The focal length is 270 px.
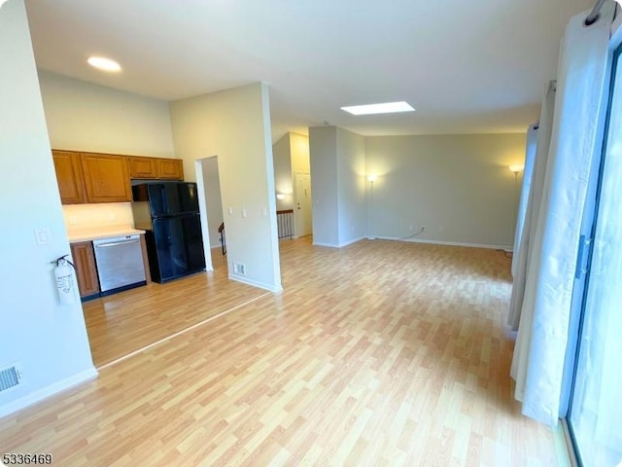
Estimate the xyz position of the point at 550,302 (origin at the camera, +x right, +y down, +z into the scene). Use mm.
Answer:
(1317, 377, 1495)

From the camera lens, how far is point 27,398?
196 centimetres

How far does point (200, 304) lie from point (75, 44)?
118 inches

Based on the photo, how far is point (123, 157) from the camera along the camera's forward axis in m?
4.07

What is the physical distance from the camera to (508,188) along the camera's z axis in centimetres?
598

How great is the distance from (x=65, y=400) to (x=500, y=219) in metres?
7.50

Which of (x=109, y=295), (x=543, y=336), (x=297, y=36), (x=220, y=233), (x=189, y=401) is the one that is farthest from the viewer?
(x=220, y=233)

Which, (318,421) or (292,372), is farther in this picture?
(292,372)

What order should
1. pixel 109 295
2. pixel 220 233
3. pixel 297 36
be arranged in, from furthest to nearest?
pixel 220 233
pixel 109 295
pixel 297 36

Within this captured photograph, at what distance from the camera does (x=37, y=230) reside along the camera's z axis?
6.36ft

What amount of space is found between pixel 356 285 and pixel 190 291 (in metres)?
2.48

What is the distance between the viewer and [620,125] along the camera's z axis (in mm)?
1337

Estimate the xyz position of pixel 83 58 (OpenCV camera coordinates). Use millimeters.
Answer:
(-2412, -1846, 2879)

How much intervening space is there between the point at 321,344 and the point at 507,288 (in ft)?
9.85

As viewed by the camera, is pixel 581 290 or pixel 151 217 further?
pixel 151 217

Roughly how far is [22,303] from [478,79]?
15.3 feet

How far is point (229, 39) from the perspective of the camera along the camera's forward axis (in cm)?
240

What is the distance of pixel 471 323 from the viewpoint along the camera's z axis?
2941 millimetres

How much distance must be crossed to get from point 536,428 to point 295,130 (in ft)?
22.7

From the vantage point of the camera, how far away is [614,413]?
125 centimetres

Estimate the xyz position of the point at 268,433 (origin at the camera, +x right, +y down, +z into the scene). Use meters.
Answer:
(-0.26, 1.23, 1.67)

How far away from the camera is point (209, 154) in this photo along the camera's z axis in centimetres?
431

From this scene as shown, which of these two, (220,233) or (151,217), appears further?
(220,233)
